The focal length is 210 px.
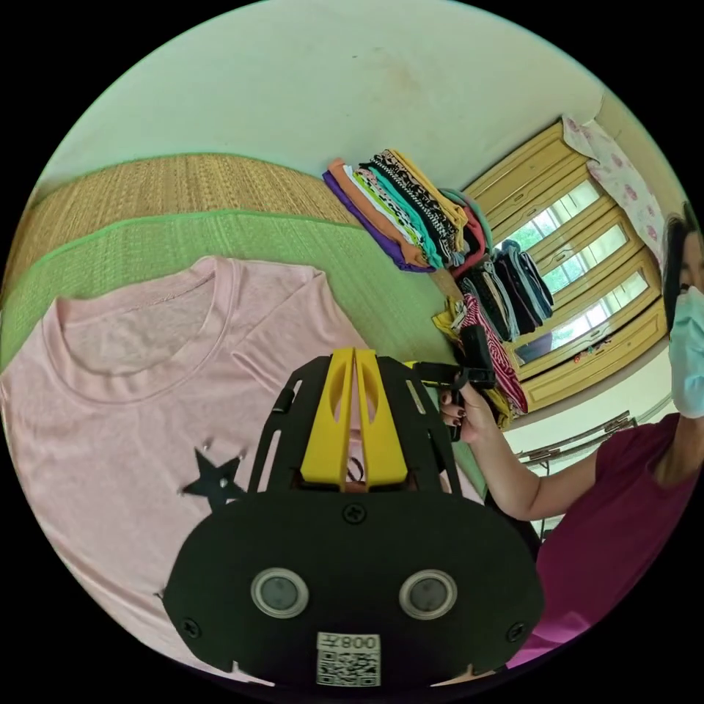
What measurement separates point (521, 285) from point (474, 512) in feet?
5.019

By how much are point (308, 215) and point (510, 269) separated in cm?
129.3

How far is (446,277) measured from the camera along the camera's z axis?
1097mm

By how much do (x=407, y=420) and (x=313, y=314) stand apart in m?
0.309

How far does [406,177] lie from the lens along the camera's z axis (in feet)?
1.914

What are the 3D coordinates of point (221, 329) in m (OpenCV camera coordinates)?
(-0.180, -0.037, 0.244)

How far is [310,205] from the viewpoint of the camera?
530mm

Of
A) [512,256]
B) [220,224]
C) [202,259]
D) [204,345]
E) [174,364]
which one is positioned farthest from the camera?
[512,256]

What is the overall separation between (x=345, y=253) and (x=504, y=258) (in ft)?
4.034

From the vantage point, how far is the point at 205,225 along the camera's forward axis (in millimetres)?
279

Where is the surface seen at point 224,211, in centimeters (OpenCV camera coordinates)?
(-27.6, -30.9, 31.8)

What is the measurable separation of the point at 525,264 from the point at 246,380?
5.308ft

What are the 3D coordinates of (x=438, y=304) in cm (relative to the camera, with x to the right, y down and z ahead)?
(34.4, -21.4, 78.6)

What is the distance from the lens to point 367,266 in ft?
1.824

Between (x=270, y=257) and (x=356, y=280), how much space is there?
0.218m

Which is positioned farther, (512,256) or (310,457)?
(512,256)

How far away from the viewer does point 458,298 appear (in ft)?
3.451

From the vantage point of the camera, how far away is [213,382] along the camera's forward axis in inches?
8.40

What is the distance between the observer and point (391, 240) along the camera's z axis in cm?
68.8

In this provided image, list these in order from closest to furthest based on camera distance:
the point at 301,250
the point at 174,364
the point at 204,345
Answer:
the point at 174,364, the point at 204,345, the point at 301,250

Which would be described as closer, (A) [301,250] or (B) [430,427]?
(B) [430,427]

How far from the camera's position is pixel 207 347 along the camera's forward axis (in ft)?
0.731

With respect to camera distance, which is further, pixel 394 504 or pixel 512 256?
pixel 512 256
